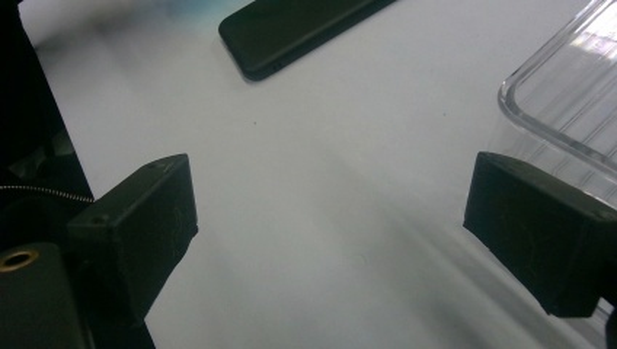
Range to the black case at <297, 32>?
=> Approximately 21.7 cm.
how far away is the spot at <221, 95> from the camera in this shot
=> I'd estimate 22.5 cm.
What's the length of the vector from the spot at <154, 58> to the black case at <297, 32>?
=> The distance is about 13.7 cm.
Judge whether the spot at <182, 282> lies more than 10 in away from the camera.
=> no
